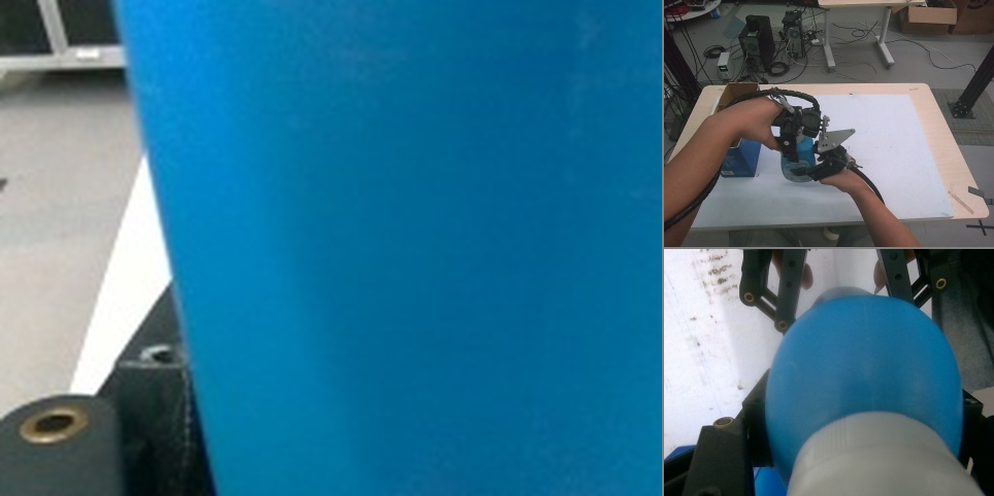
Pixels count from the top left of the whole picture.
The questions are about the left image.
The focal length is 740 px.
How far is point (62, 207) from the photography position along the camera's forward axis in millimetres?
1500

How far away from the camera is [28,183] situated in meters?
1.58

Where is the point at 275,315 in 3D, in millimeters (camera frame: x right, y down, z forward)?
(-4, 5, 51)

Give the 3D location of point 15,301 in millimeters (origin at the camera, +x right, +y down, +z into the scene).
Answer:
(-534, 92, 1277)

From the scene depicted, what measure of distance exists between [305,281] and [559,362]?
18 millimetres

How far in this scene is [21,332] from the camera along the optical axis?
121.6cm

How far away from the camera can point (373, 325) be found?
0.05 metres

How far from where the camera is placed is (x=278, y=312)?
0.167ft

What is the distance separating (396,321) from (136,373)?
0.04 meters

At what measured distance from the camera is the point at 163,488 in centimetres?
7.6

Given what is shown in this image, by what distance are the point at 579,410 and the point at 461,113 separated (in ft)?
0.08

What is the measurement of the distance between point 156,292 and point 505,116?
0.929ft

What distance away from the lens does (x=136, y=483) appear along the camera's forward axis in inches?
2.81

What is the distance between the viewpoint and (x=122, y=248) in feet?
1.10

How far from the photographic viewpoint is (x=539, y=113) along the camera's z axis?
0.04 m

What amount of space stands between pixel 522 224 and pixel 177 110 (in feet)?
0.07

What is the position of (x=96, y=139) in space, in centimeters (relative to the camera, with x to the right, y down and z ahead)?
(-53.5, -24.8, 171.5)
